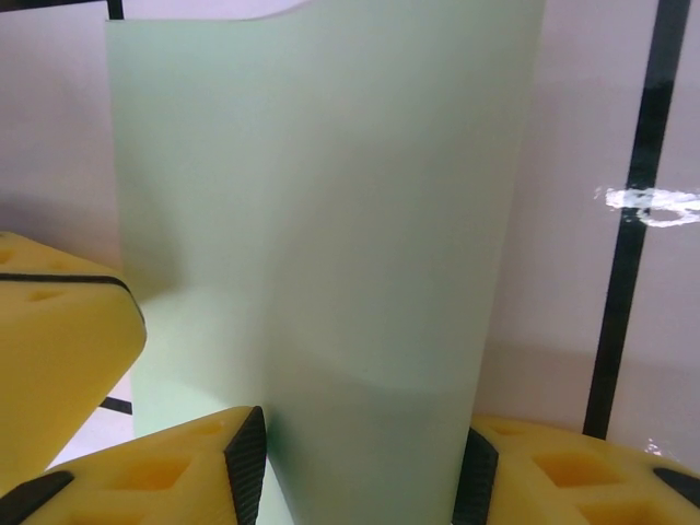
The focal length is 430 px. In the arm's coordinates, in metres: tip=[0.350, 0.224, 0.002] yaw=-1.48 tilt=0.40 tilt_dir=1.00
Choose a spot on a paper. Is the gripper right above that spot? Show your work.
Paper: pixel (317, 153)
Going straight down, the gripper lands at: (359, 426)
Offset right in the image ≈ -0.004 m
Offset up in the image ≈ 0.057 m
Image right, in the arm's axes = (cos(yaw), sin(yaw)) = (cos(-1.48), sin(-1.48)) = (0.091, -0.996)
Image up, in the arm's axes = (-sin(yaw), cos(yaw)) = (0.996, 0.091)
Move = offset right * image right + offset up * image up = -0.004 * (0.091, -0.996) + 0.057 * (0.996, 0.091) = (0.056, 0.009) m
Target = tip + move = (0.350, 0.224) + (0.056, 0.009) = (0.406, 0.233) m
Length of the move = sqrt(0.056^2 + 0.009^2) = 0.057 m
Lined up (within 0.02 m)? 0.057 >= 0.02, so no
